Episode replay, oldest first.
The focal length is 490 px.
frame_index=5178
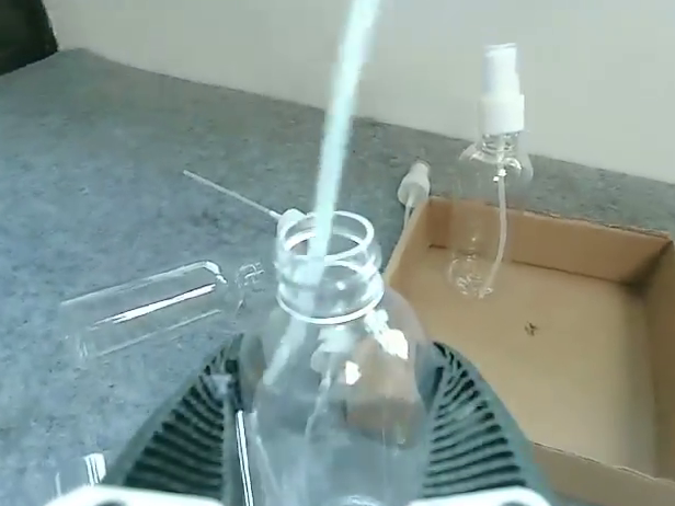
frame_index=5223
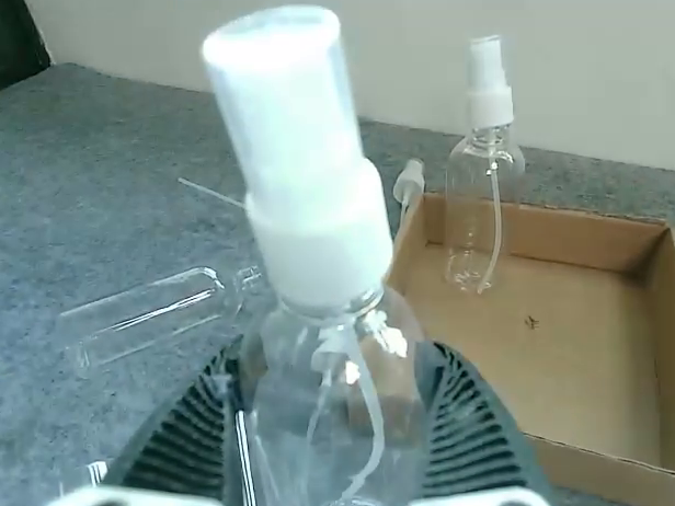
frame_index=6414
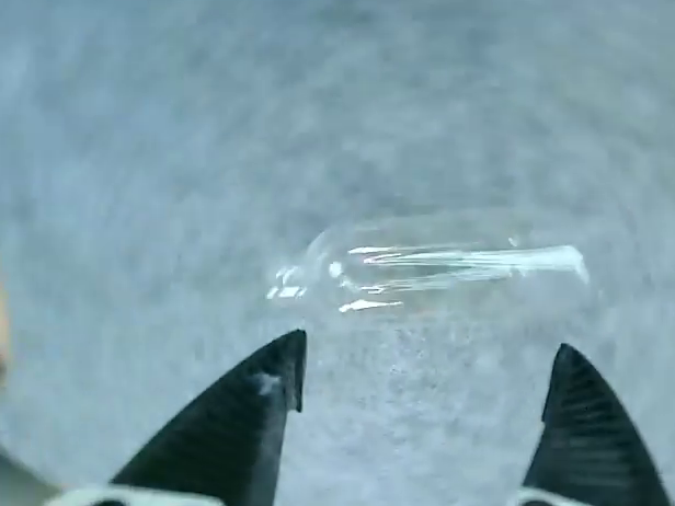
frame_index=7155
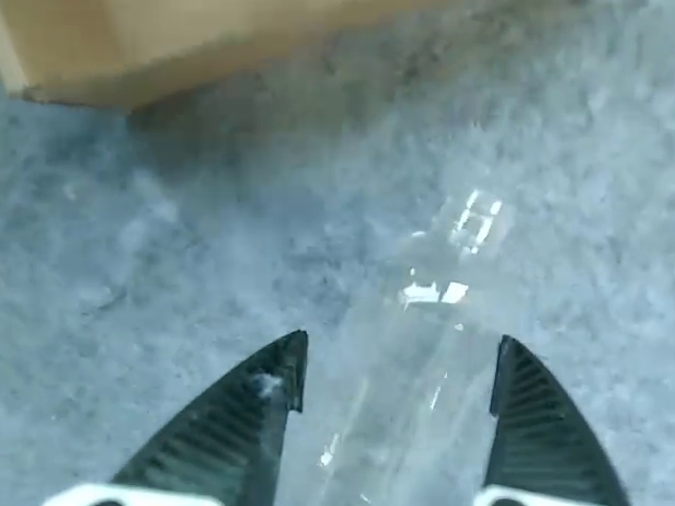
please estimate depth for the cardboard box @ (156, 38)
About 14.4 centimetres
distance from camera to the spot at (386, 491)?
About 16.7 centimetres
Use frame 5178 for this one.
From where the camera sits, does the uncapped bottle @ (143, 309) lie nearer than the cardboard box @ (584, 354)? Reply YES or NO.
NO
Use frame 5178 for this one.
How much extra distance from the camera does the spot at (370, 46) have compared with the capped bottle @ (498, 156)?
About 20.5 centimetres
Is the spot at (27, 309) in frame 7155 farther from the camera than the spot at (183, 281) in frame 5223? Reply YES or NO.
NO
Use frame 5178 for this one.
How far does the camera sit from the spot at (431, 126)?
About 46.7 centimetres
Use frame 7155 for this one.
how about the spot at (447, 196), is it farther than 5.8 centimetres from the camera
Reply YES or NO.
YES
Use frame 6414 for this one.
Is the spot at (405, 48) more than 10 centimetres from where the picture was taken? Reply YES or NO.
YES
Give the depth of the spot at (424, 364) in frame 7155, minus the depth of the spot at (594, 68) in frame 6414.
-2.7 centimetres
